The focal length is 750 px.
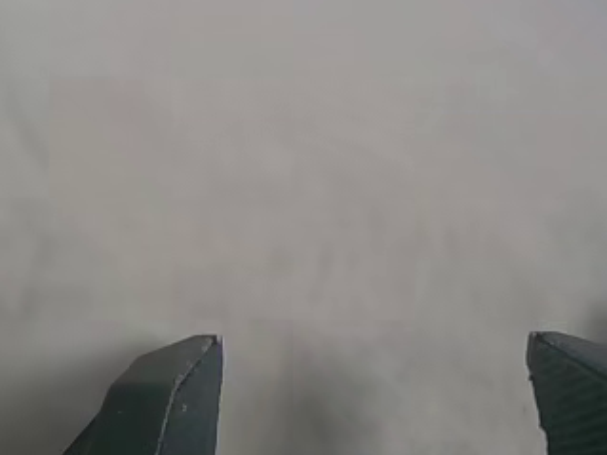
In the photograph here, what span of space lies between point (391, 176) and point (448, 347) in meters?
0.051

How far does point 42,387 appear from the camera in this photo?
10.0 centimetres

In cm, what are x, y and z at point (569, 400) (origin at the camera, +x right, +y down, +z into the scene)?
(3.4, 2.2, 9.4)

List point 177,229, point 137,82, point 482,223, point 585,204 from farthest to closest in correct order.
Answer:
point 585,204 → point 482,223 → point 137,82 → point 177,229

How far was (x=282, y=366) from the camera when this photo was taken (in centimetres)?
12.8

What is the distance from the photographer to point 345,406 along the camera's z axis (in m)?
0.131

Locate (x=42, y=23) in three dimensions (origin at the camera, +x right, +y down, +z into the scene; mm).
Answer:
(-51, -40, 150)

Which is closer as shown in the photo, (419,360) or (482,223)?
(419,360)

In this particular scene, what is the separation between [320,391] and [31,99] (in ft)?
0.239

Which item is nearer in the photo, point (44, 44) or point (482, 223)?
point (44, 44)

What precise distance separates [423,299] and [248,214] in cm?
4.5

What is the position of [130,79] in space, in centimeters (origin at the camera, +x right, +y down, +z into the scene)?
(-3.5, -3.0, 15.5)

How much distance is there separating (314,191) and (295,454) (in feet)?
0.220

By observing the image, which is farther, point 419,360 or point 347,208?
point 347,208

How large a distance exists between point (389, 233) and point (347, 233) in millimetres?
14

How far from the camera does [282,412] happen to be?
4.78 inches

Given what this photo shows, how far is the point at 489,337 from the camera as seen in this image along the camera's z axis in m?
0.171

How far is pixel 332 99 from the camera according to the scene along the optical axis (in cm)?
19.9

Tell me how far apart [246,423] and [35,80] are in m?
0.074

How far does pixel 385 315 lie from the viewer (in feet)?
0.506

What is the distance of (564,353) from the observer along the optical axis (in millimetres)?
97

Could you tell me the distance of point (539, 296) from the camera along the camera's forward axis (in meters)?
0.198

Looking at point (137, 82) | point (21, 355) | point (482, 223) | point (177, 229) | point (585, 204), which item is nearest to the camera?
point (21, 355)
